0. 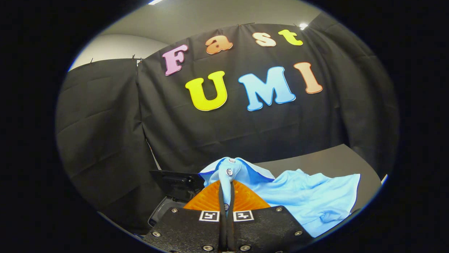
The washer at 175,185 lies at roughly 41.0 cm from the camera.
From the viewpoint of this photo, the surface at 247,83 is 80.0 cm away.
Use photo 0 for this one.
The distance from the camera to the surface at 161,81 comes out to 87.2 cm.
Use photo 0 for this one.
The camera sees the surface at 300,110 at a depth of 71.7 cm.
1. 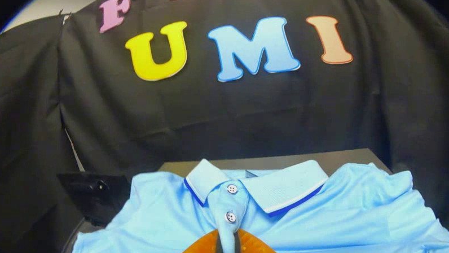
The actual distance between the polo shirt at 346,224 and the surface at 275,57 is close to 75.6 cm.
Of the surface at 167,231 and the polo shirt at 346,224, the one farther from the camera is the surface at 167,231.
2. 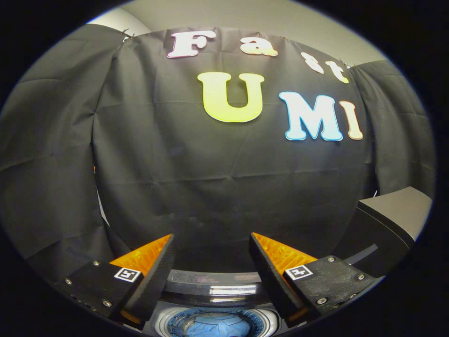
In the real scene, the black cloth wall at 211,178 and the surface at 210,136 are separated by 20.7 cm, point to point.
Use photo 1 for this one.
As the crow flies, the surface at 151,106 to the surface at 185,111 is 17.1 cm.
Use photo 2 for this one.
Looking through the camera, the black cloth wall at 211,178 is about 64.6 cm away.
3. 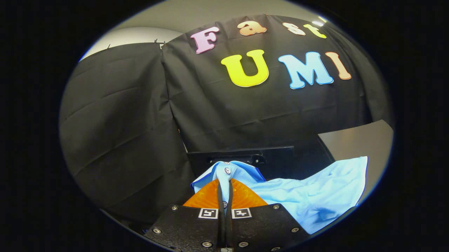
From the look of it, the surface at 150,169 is 57.8 cm from the camera.
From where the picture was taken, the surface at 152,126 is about 65.4 cm away.
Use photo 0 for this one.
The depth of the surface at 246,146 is 86.4 cm.
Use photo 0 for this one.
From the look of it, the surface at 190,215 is 5.8 cm from the camera.
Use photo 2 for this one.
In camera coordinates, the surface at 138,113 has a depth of 53.5 cm.
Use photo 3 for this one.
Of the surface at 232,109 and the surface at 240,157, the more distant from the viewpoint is the surface at 232,109.
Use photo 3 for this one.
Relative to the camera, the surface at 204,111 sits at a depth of 81.0 cm.
